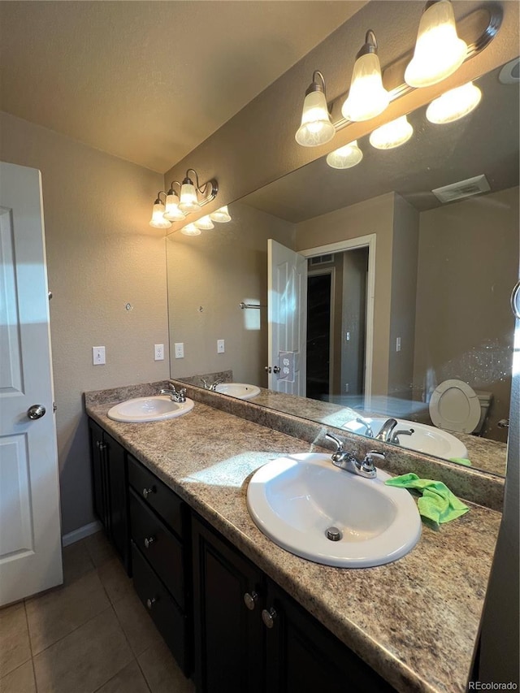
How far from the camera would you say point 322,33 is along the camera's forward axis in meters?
1.07

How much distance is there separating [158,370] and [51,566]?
3.86 ft

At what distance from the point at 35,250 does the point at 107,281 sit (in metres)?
0.50

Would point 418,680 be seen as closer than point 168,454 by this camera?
Yes

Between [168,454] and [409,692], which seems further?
[168,454]

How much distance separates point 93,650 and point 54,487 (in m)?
0.70

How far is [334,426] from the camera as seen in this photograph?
3.92ft

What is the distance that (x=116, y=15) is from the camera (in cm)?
103

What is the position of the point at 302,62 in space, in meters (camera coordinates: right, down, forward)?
(0.17, -1.14, 1.17)

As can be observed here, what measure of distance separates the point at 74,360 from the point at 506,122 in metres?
2.14

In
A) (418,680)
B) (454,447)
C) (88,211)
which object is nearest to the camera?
(418,680)

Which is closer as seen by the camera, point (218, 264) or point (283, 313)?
point (283, 313)

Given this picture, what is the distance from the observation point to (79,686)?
1093 mm

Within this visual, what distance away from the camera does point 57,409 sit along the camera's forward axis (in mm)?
1714

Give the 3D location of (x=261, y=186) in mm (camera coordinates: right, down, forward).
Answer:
(6, -792, 1444)

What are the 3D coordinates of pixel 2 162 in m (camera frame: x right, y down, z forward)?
(-1.20, -0.86, 1.36)

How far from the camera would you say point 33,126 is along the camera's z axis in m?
1.55

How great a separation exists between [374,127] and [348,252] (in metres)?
0.43

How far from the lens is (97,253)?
5.89ft

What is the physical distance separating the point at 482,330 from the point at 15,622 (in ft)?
7.41

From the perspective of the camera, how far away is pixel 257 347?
168 centimetres

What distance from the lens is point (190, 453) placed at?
115 cm

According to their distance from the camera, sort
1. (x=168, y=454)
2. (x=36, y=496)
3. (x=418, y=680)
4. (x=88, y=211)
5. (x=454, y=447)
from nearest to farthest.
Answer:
(x=418, y=680)
(x=454, y=447)
(x=168, y=454)
(x=36, y=496)
(x=88, y=211)
